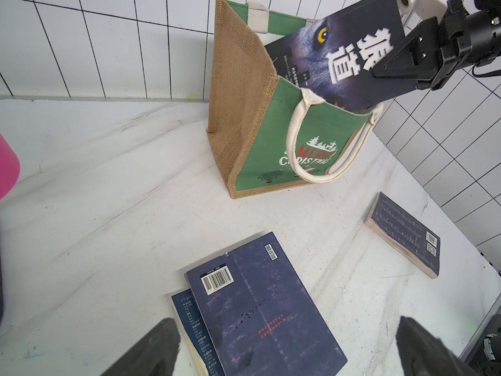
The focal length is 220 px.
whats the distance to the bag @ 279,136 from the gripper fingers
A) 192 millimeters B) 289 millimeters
B
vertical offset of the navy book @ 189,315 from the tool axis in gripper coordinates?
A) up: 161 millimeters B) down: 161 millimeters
B
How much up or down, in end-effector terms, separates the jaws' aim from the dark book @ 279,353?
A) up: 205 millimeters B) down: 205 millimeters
B
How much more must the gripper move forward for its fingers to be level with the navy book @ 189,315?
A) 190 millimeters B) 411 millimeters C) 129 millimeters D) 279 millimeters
C
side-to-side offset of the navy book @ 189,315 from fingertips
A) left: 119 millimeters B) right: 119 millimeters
A
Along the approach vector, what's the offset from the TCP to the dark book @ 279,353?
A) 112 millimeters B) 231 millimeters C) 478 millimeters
A
